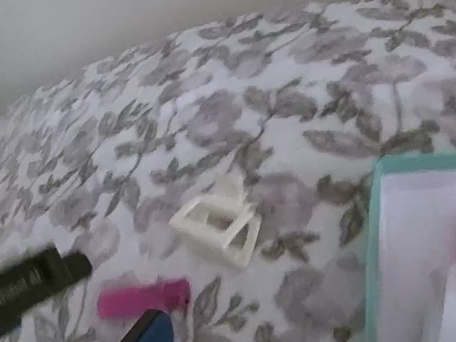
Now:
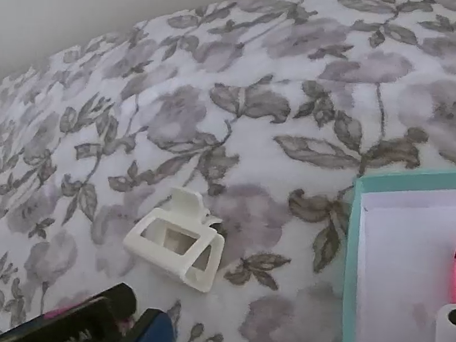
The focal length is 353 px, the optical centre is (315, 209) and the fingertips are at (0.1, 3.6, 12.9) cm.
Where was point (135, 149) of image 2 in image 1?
[175, 147]
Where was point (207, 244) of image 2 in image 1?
[245, 224]
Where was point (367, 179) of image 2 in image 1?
[385, 161]
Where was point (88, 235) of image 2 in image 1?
[131, 223]
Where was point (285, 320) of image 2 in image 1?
[315, 288]
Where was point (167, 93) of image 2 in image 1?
[203, 97]
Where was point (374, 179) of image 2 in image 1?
[392, 161]
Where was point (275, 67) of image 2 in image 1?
[302, 72]
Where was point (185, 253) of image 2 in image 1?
[226, 231]
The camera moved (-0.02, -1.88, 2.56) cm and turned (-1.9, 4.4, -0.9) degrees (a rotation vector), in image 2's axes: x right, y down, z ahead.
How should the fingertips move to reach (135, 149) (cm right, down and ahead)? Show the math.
In image 1: (175, 147)
Lens distortion: too large to triangulate
Depth ≈ 25.8 cm
Right of the camera ≈ -14.7 cm
Down from the camera ≈ -4.9 cm
From the fingertips = (right, down, depth) - fingertips = (-14.7, -4.9, 25.8) - (0.1, 3.6, 12.9) = (-14.8, -8.5, 12.9) cm
Is that point where the fingertips would close? no
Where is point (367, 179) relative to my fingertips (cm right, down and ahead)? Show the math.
In image 1: (385, 161)
Lens distortion: small
With the camera's turn undone = (385, 161) rotated by (1.9, -4.4, 0.9) degrees = (358, 151)
Shift in y = 151 - 179 = -28 px
Pixels from centre = 151 - 209 = -58 px
Depth = (focal length * move down - pixels from centre * move ahead) / shift = (353 * (-1.88) - (-58) * 2.56) / (-28) = (-663.64 - (-148.48)) / (-28) = -515.16 / (-28) = 18.4 cm
Right of the camera = (x - centre x) * depth / focal length = (367 - 315) * 18.4 / 353 = 2.7 cm
Down from the camera = (y - centre y) * depth / focal length = (179 - 209) * 18.4 / 353 = -1.6 cm
From the fingertips = (right, down, depth) - fingertips = (2.7, -1.6, 18.4) - (0.1, 3.6, 12.9) = (2.6, -5.2, 5.5) cm
Is that point where the fingertips would close? no
